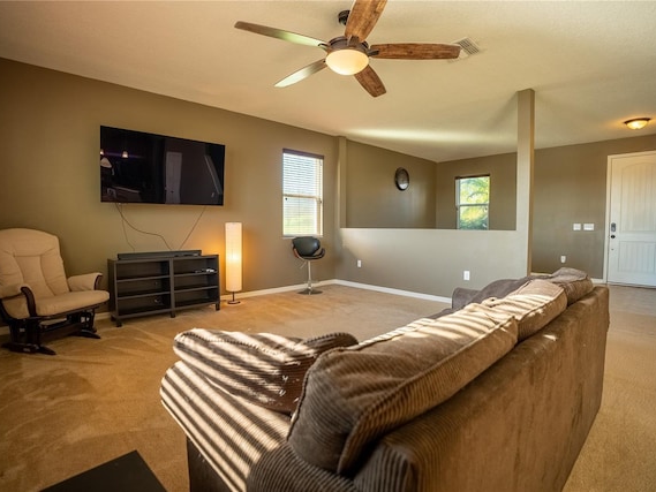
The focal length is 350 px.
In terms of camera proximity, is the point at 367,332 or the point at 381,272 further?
the point at 381,272

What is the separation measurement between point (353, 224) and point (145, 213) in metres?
3.46

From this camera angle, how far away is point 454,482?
59 centimetres

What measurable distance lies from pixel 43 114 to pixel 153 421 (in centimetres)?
334

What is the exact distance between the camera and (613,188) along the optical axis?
5800 millimetres

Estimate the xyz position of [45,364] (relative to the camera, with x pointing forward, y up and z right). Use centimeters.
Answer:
(267, -89, -210)

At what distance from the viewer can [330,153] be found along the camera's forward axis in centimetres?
606

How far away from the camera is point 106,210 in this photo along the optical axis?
12.9 feet

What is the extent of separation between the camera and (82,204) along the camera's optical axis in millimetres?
3783

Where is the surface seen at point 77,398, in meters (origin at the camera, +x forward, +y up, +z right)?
(2.18, -0.93, -1.52)

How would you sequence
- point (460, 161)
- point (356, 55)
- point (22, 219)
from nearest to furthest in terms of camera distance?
point (356, 55)
point (22, 219)
point (460, 161)

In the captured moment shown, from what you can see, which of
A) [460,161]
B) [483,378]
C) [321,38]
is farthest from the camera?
[460,161]

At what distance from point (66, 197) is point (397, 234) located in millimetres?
4137

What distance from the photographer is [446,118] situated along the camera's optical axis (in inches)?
195

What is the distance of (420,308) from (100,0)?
415 cm

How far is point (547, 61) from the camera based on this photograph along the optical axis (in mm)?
3154

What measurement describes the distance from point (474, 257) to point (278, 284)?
2.89 m

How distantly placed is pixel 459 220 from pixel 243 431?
8056 mm

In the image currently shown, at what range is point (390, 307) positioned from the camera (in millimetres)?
4438

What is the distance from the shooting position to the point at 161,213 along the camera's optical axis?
14.1ft

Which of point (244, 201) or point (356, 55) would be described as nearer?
point (356, 55)

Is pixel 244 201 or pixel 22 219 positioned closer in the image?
pixel 22 219

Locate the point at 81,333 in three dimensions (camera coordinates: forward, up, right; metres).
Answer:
(3.31, -0.81, -2.28)
